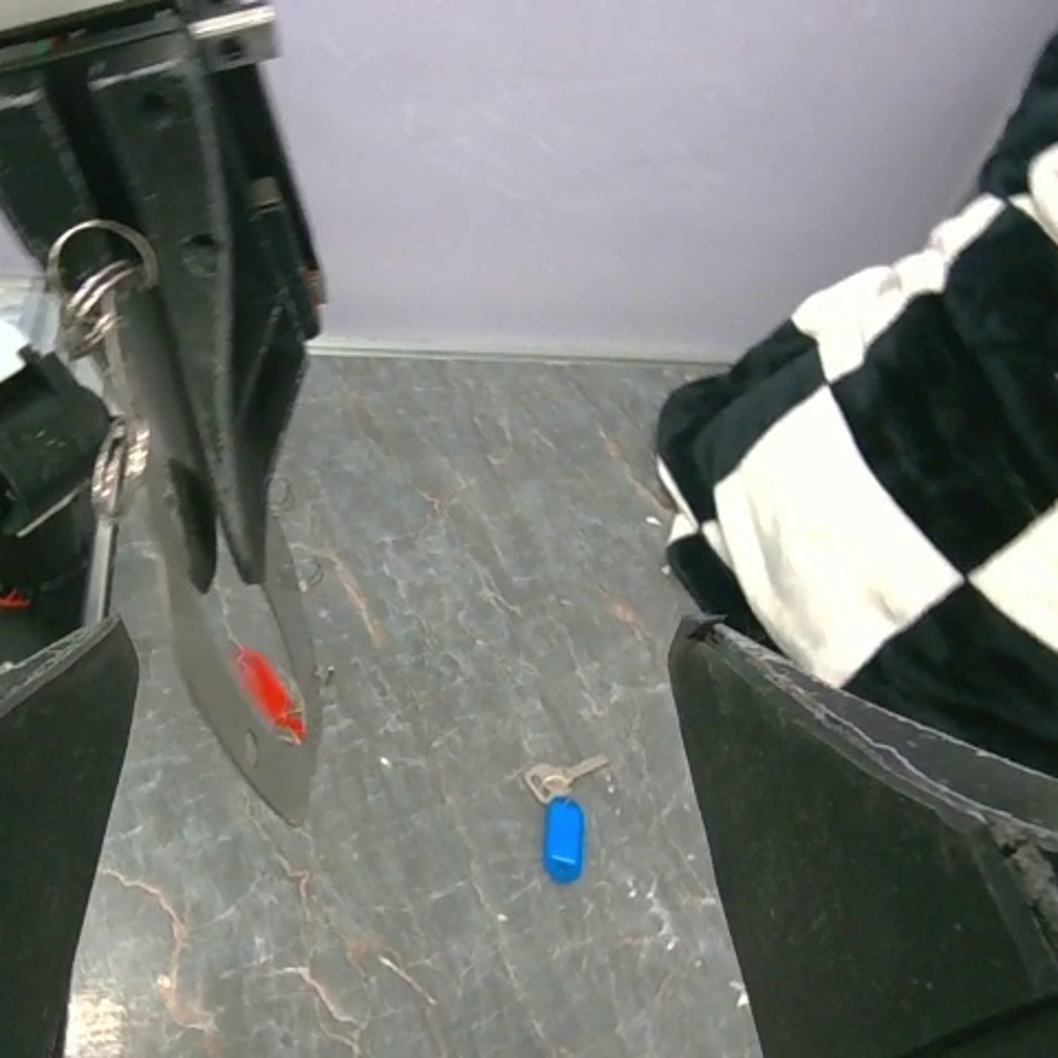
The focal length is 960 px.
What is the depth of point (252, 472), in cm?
24.9
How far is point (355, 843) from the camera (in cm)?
50.7
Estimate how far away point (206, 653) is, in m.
0.24
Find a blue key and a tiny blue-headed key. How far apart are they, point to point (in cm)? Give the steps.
Blue key: pixel (563, 849), depth ≈ 51.3 cm
Tiny blue-headed key: pixel (549, 781), depth ≈ 54.7 cm
Difference across the image ≈ 2.8 cm
Depth difference = 54.7 - 51.3 = 3.4 cm
Distance = √(difference across the image² + depth difference²) = √(2.8² + 3.4²) = 4.4 cm
